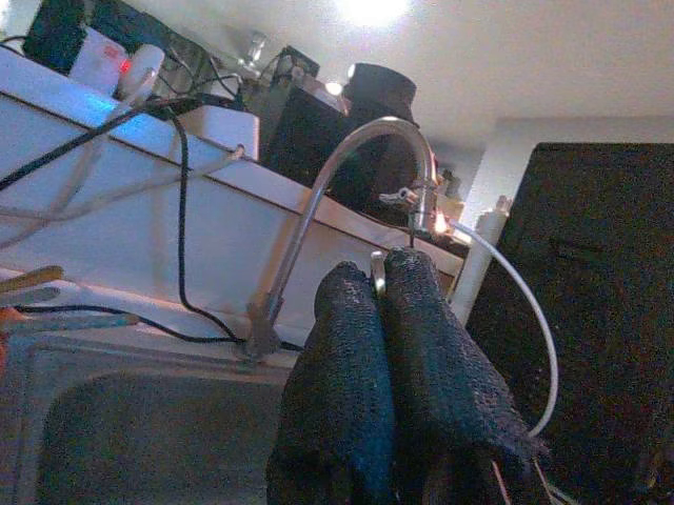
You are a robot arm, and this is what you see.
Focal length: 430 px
<question>Estimate how far from the lens the surface at <41, 382> is.</question>
<answer>33.7 cm</answer>
<question>Estimate how far from the lens the surface at <466, 428> is.</question>
<answer>5.7 cm</answer>
<question>Estimate how far from the lens the surface at <654, 409> is.</question>
<answer>46.0 cm</answer>
<question>Estimate how far from the lens the surface at <373, 278> is.</question>
<answer>9.5 cm</answer>
